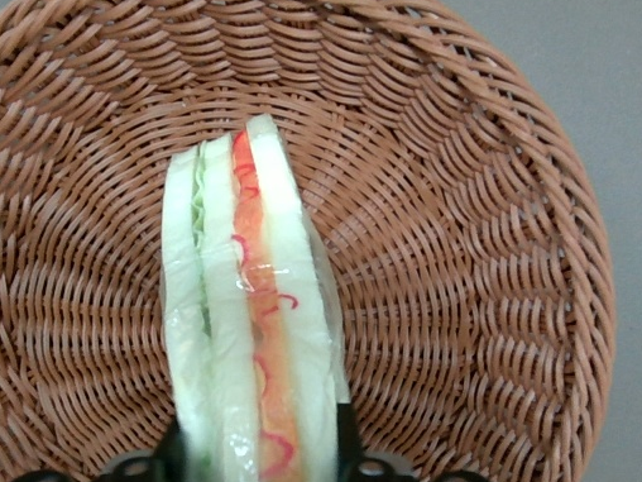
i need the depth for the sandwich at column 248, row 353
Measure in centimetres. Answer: 13.9 centimetres
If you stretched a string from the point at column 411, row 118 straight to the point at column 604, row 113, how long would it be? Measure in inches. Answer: 4.0 inches
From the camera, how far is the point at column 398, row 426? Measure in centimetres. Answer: 22.9 centimetres
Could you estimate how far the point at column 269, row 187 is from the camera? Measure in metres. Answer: 0.166 metres
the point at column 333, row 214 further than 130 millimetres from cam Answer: Yes
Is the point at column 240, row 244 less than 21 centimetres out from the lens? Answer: Yes
